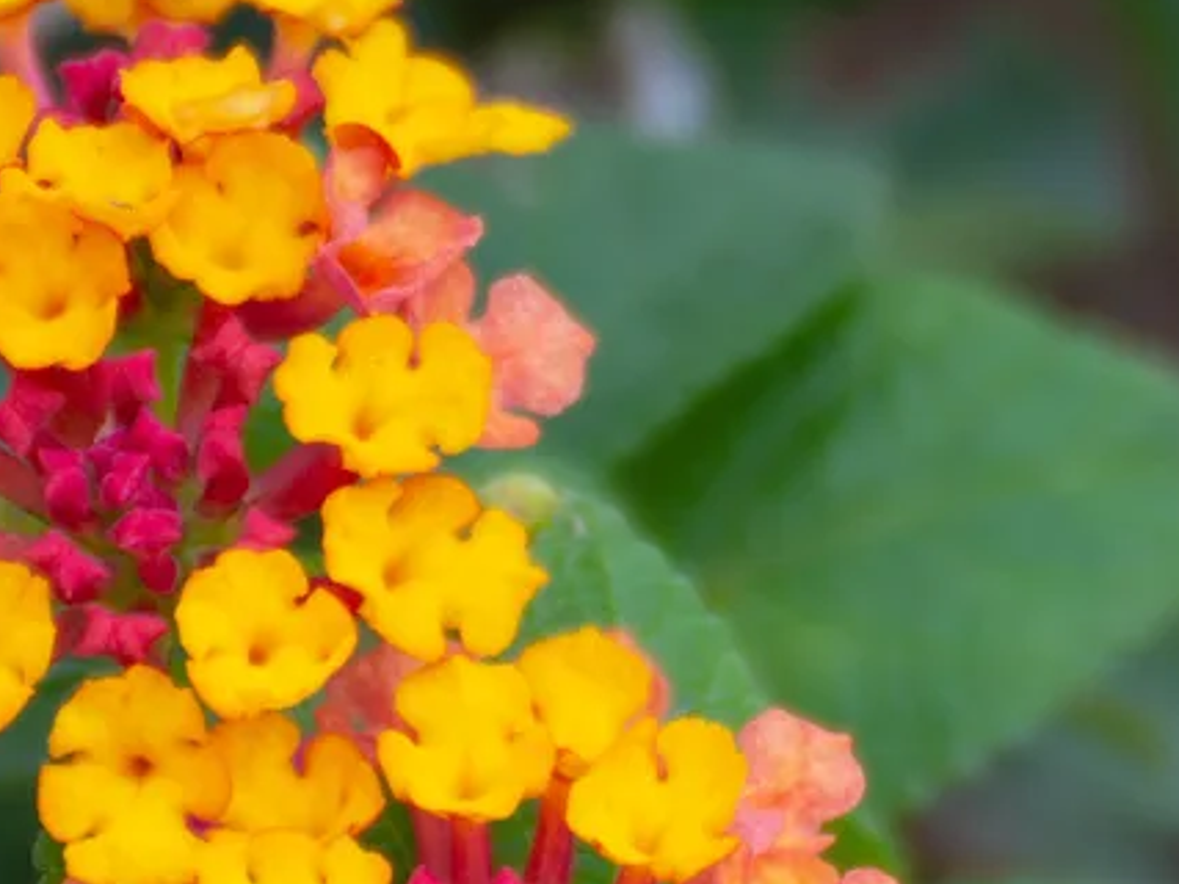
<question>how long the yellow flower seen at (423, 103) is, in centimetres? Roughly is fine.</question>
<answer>1 centimetre</answer>
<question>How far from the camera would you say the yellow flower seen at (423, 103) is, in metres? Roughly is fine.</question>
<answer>0.17 metres</answer>
